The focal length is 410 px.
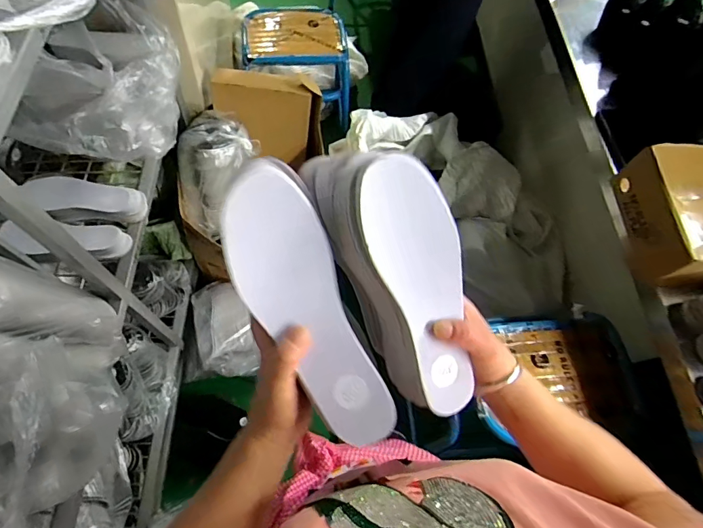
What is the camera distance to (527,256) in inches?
48.96

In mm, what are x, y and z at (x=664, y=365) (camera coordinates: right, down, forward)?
(548, 179, 783)

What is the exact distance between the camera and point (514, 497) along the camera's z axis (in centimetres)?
29.0

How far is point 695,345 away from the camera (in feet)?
2.320

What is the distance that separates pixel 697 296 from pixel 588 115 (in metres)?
0.467

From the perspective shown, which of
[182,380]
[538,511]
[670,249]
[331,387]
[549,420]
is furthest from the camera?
[182,380]

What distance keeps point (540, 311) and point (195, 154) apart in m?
0.982

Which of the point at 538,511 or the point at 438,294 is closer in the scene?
the point at 538,511

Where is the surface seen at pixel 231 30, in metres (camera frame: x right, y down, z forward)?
(-0.495, -0.953, 1.658)

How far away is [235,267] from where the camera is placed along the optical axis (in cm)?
30.9

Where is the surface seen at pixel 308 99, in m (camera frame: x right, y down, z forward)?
(-0.119, -0.444, 1.113)

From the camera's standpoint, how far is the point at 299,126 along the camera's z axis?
1169 mm

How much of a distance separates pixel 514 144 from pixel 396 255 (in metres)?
1.541

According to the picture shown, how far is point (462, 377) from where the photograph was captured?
14.68 inches

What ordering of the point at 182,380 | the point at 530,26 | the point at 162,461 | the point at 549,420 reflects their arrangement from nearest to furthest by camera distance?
1. the point at 549,420
2. the point at 162,461
3. the point at 182,380
4. the point at 530,26

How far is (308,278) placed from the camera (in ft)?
1.067

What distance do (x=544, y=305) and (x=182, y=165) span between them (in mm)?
1018

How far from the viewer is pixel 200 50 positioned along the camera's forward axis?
4.636 feet

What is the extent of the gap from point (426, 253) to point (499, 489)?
7.02 inches

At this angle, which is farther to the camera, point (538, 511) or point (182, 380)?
point (182, 380)

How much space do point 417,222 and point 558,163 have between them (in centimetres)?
121.8

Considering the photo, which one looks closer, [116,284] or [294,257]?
[294,257]

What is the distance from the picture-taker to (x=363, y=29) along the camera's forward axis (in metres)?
2.161
